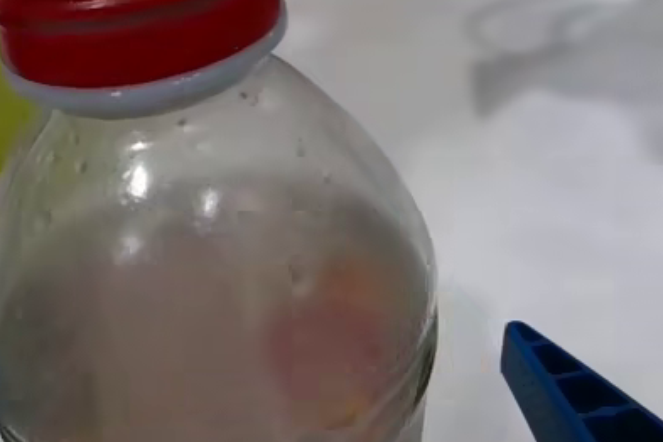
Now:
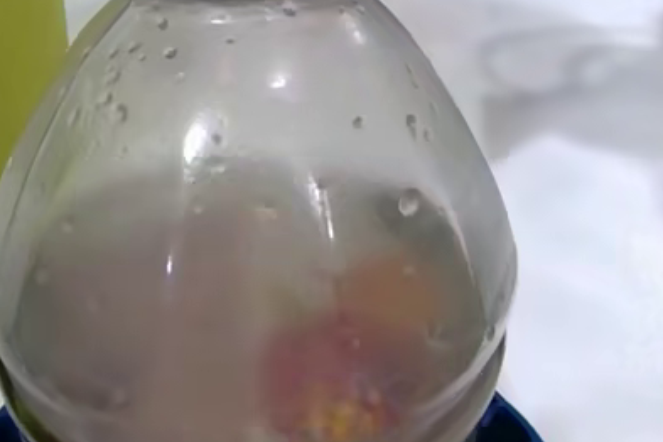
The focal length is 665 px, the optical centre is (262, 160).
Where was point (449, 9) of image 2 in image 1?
out of view
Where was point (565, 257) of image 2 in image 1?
[551, 199]
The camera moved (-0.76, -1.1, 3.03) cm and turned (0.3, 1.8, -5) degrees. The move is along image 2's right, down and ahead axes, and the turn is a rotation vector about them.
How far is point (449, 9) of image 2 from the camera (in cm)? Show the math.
In image 1: out of view, so can't triangulate
Depth by eye ≈ 53.1 cm
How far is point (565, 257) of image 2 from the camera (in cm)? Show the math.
In image 1: (551, 199)
Lens distortion: small
Without the rotation = (551, 199) rotated by (-0.3, -1.8, 5) degrees = (522, 226)
Disparity in x = 522 - 565 = -43 px
Pixels from centre = 522 - 262 = 260 px
Depth = (focal length · move right - pixels from centre · move ahead) / disparity = (665 · (-0.76) - 260 · 3.03) / (-43) = (-505.4 - 787.8) / (-43) = -1293.2 / (-43) = 30.1 cm
